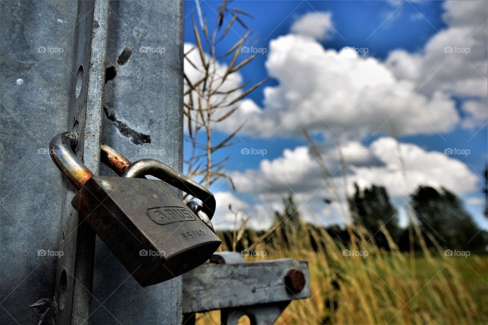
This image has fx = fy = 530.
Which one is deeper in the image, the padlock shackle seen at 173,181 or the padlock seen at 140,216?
It's the padlock shackle.
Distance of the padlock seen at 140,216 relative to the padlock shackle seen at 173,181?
Somewhere around 31 mm.
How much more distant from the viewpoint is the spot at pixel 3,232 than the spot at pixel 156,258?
38 mm behind.
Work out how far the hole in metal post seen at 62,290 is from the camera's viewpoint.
About 173 mm from the camera.
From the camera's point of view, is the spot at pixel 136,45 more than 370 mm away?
No
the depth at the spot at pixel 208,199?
I'd estimate 185 mm.
